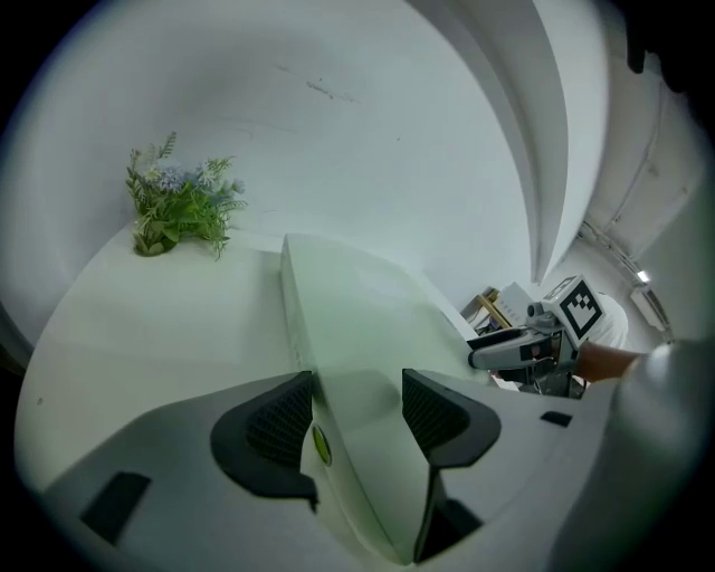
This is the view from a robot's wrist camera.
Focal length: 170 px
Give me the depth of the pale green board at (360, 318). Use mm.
about 146 millimeters
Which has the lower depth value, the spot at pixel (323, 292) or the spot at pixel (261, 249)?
the spot at pixel (323, 292)
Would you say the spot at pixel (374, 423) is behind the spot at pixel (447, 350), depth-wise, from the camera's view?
no
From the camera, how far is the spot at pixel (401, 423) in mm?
about 99 millimeters
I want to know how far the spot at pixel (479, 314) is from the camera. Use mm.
about 1534 millimeters
